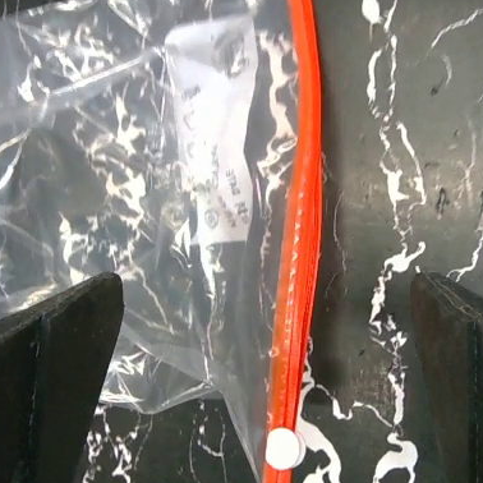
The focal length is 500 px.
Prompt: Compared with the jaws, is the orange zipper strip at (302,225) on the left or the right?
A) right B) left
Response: A) right

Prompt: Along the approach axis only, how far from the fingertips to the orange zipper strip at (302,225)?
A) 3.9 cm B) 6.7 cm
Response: B) 6.7 cm

